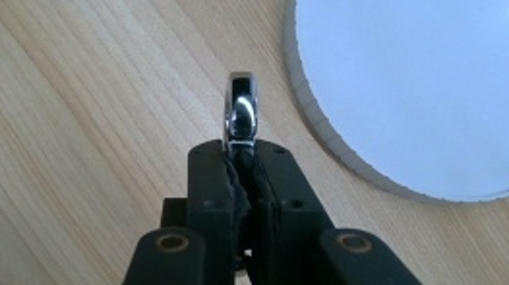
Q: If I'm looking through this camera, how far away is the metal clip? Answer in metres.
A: 0.098
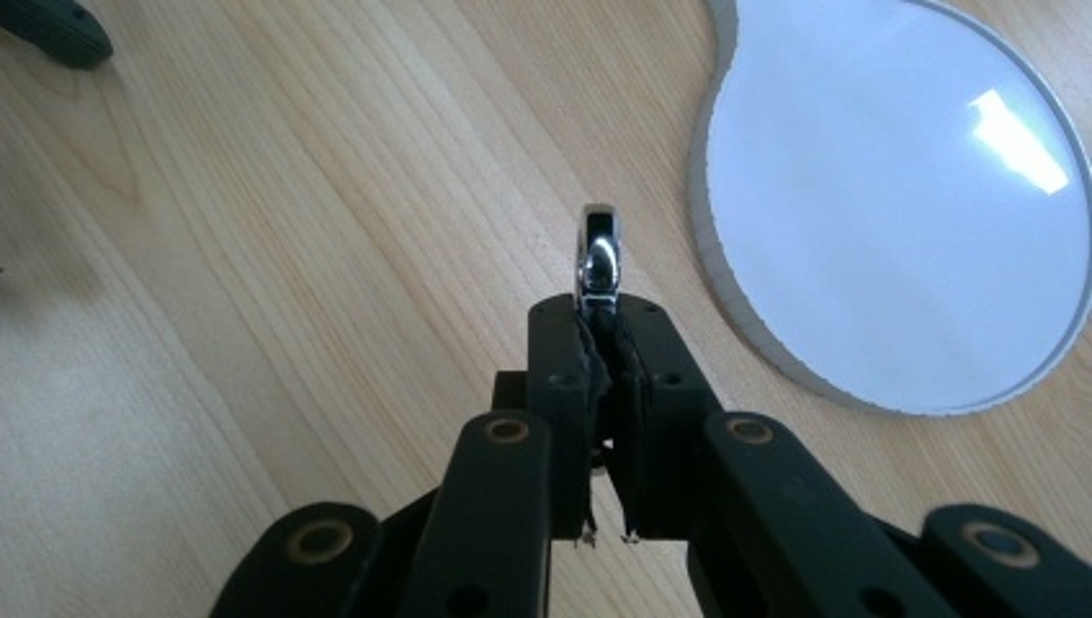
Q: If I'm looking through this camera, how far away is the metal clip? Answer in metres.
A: 0.098
